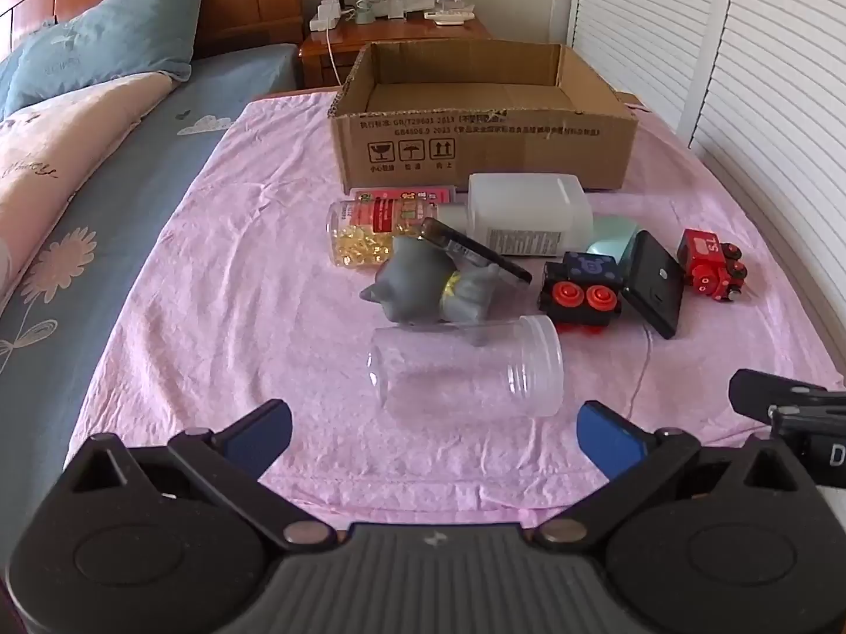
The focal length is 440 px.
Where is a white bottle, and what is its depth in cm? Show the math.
Location: (520, 214)
Edges: (465, 212), (593, 217)
Size in the image = sqrt((593 - 465)**2 + (217 - 212)**2) = 128 px
Physical size ~ 8.8 cm
Distance = focal length * physical size / size in the image = 440 * 8.8 / 128 = 30.3 cm
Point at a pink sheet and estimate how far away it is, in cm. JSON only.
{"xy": [239, 312], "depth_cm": 27.8}
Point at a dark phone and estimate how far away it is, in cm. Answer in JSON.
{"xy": [653, 291], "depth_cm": 25.7}
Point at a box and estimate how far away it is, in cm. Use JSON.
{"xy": [441, 111], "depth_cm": 30.3}
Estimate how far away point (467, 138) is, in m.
0.321
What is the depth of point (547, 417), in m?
0.225
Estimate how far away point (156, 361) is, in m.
0.248
